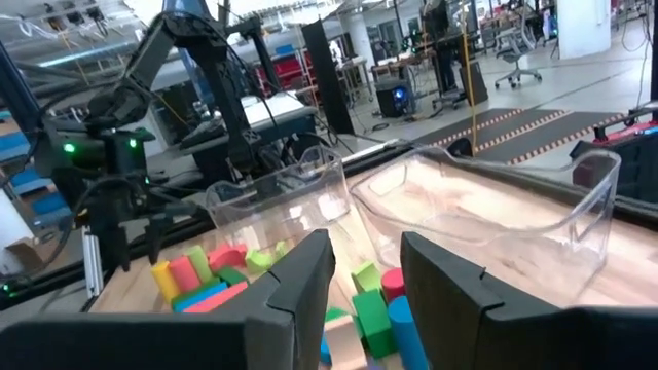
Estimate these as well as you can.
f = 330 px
Compare the depth of the spot at column 430, row 67 and the spot at column 346, row 285. Which is farther? The spot at column 430, row 67.
Looking at this photo, what's the depth of the spot at column 575, row 16? 14.6 feet.
How far away does the spot at column 443, row 84 sit from the point where this was shot? 15.7 feet.
Please tell me the depth of the spot at column 160, row 269 as seen from the camera. 1.5 feet.
what is distance between the spot at column 443, row 84 and the spot at column 575, row 16 6.3 feet.
Now find how far the spot at column 160, row 269 is from the spot at column 346, row 285. 0.9 feet.
Can you see whether the spot at column 618, row 110 or the spot at column 496, row 108 is farther from the camera? The spot at column 496, row 108.
